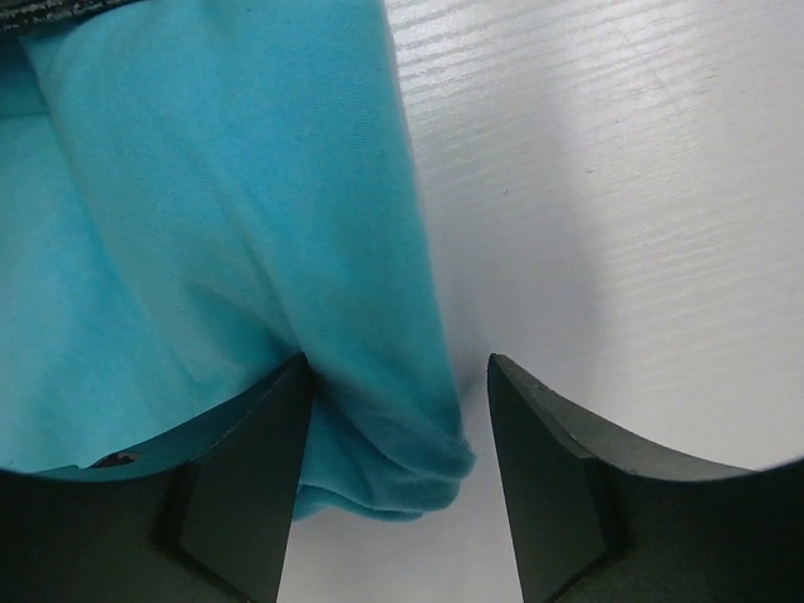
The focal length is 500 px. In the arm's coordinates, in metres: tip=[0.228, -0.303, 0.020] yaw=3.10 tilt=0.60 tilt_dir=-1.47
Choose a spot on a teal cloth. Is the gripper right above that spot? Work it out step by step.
Teal cloth: at (251, 226)
Spot straight below the gripper: (392, 370)
Error right in the picture ≈ -0.033 m
Error up in the picture ≈ 0.045 m
Picture right, in the arm's axes = (cos(yaw), sin(yaw)) = (cos(3.10), sin(3.10)) = (-0.999, 0.042)
Picture up, in the arm's axes = (-sin(yaw), cos(yaw)) = (-0.042, -0.999)
Move = error right * picture right + error up * picture up = -0.033 * (-0.999, 0.042) + 0.045 * (-0.042, -0.999) = (0.031, -0.046) m
Target = tip + move = (0.228, -0.303) + (0.031, -0.046) = (0.259, -0.349) m
Length of the move = sqrt(0.031^2 + (-0.046)^2) = 0.055 m
Lined up (within 0.02 m)? 0.055 >= 0.02, so no
